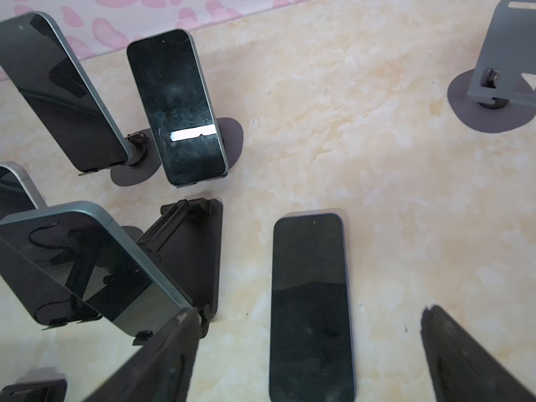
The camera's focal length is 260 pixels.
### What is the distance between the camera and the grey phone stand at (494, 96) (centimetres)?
24.5 centimetres.

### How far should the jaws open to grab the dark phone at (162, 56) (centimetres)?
7.1 centimetres.

